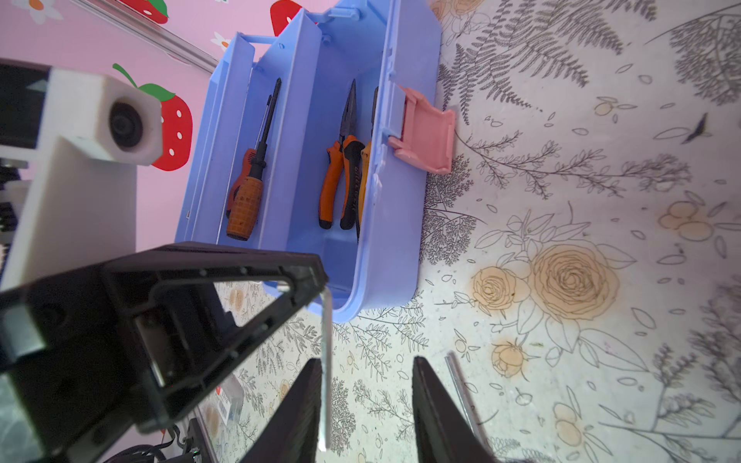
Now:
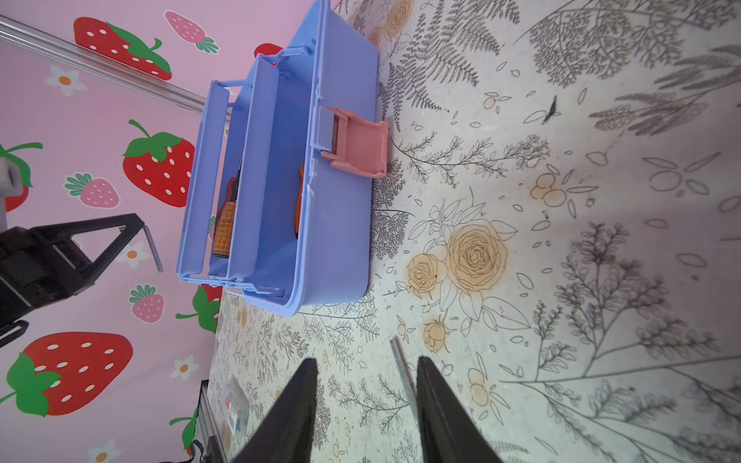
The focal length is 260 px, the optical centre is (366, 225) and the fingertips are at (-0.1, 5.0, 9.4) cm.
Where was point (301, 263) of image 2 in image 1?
[363, 266]
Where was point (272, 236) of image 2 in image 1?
[295, 221]
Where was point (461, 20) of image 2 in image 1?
[566, 7]
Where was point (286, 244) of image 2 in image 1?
[307, 231]
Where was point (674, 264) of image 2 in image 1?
out of view
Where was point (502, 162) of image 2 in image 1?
[618, 179]
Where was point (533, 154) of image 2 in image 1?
[666, 176]
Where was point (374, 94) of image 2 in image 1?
[435, 77]
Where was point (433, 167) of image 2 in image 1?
[515, 171]
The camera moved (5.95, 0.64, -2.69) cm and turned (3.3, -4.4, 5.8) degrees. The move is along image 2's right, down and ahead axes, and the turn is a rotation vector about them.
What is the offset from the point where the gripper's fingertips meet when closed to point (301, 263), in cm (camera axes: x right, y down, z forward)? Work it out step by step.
Same point in image 1: (363, 266)
Lens distortion: small
With the camera's turn undone = (363, 266) rotated by (-3.3, 4.4, -5.8) degrees = (388, 281)
Disparity in x = 388 - 301 = 87 px
Pixels from centre = 388 - 366 = 22 px
Depth = (focal length * move right - pixels from centre * move ahead) / disparity = (260 * 5.95 - 22 * (-2.69)) / 87 = (1547 - (-59.18)) / 87 = 1606.18 / 87 = 18.5 cm
Right of the camera: about -4.6 cm
Down from the camera: about 2.5 cm
From the fingertips = (right, down, depth) - fingertips = (-4.6, 2.5, 18.5) - (-0.1, 5.0, 9.4) = (-4.5, -2.5, 9.1) cm
Between the fingers? no
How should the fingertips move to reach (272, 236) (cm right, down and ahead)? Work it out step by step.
Same point in image 1: (295, 221)
Lens distortion: small
With the camera's turn undone = (295, 221) rotated by (-3.3, 4.4, -5.8) degrees = (317, 242)
Disparity in x = 317 - 272 = 45 px
Pixels from centre = 317 - 366 = -49 px
Depth = (focal length * move right - pixels from centre * move ahead) / disparity = (260 * 5.95 - (-49) * (-2.69)) / 45 = (1547 - 131.81) / 45 = 1415.19 / 45 = 31.4 cm
Right of the camera = (x - centre x) * depth / focal length = (272 - 366) * 31.4 / 260 = -11.4 cm
Down from the camera = (y - centre y) * depth / focal length = (236 - 225) * 31.4 / 260 = 1.3 cm
From the fingertips = (right, down, depth) - fingertips = (-11.4, 1.3, 31.4) - (-0.1, 5.0, 9.4) = (-11.3, -3.7, 22.0) cm
Between the fingers? no
